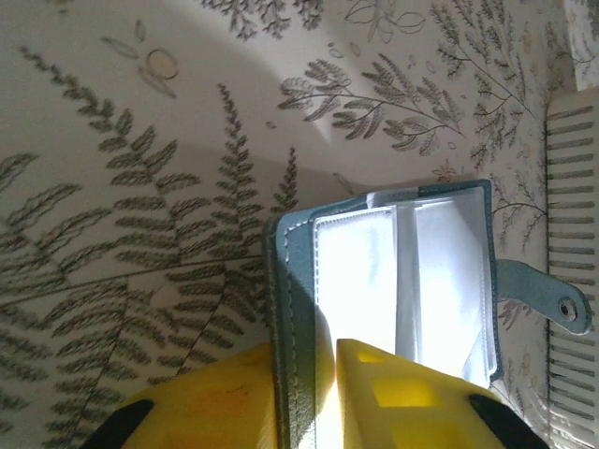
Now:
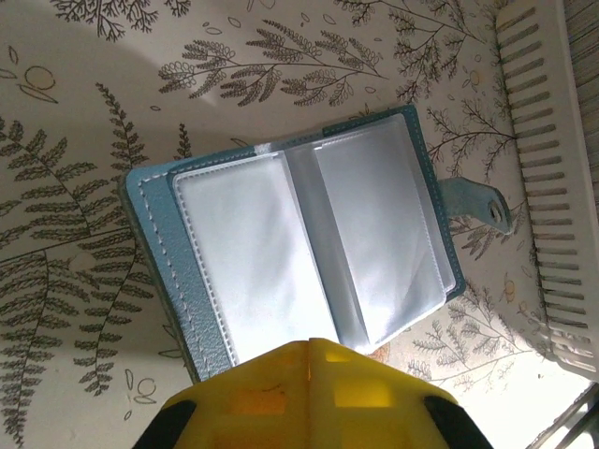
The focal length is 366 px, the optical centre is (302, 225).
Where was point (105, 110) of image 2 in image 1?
[221, 117]
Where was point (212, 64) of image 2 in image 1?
[330, 88]
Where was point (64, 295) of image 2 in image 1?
[138, 336]
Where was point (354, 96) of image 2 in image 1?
[439, 150]
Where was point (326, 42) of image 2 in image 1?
[425, 89]
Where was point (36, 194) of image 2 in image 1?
[130, 204]
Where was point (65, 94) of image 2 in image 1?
[185, 90]
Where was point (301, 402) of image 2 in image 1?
on the gripper
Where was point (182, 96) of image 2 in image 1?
[298, 117]
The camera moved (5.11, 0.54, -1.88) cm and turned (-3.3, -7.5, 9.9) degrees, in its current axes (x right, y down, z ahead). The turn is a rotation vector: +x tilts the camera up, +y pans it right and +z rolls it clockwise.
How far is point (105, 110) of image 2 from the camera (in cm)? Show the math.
In image 1: (221, 117)
Lens distortion: small
Without the rotation = (221, 117) rotated by (3.3, 7.5, -9.9) degrees = (250, 108)
Shift in x = 250 − 105 = 145 px
Pixels from centre = 250 − 302 = -52 px
Depth = (focal length × move right − pixels from centre × move ahead) ÷ shift = (366 × 5.11 − (-52) × (-1.88)) ÷ 145 = (1870.26 − 97.76) ÷ 145 = 1772.5 ÷ 145 = 12.2 cm
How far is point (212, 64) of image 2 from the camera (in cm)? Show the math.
In image 1: (330, 88)
Lens distortion: small
Without the rotation = (330, 88) rotated by (3.3, 7.5, -9.9) degrees = (353, 54)
Shift in x = 353 − 212 = 141 px
Pixels from centre = 353 − 302 = 51 px
Depth = (focal length × move right − pixels from centre × move ahead) ÷ shift = (366 × 5.11 − 51 × (-1.88)) ÷ 141 = (1870.26 − (-95.88)) ÷ 141 = 1966.14 ÷ 141 = 13.9 cm
